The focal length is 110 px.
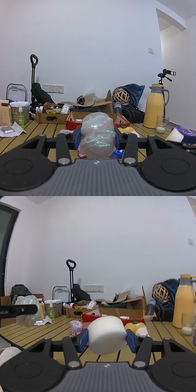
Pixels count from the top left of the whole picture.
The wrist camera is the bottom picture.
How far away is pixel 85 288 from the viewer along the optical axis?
4.661 ft

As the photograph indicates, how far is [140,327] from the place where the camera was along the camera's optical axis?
430 mm

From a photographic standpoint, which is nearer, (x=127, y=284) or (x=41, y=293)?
(x=127, y=284)

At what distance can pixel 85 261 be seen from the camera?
1397 millimetres

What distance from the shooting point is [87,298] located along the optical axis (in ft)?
3.871

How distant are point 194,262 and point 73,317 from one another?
1.519 m

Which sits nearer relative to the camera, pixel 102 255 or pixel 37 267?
pixel 102 255

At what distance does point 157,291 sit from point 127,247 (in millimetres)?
621

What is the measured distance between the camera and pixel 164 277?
3.675ft

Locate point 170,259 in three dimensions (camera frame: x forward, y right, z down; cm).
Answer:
(108.4, 84.6, -44.0)

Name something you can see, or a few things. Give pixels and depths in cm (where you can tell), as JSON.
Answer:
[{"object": "candle", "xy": [187, 324], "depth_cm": 38.8}, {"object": "white foam sponge", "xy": [107, 336], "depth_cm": 11.4}, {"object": "pink sock", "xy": [76, 327], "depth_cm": 45.8}, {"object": "red cardboard box", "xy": [92, 317]}, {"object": "yellow thermos jug", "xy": [184, 303], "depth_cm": 46.8}]

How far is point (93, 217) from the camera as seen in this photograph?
4.378 ft

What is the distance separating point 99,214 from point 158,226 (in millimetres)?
821

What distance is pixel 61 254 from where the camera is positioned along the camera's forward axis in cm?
149.7

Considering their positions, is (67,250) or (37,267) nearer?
(67,250)

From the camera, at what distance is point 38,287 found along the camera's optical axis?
5.409 feet

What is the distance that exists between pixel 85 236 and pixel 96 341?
5.016 feet

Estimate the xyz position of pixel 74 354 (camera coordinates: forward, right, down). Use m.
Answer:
(0.065, -0.016, 0.039)
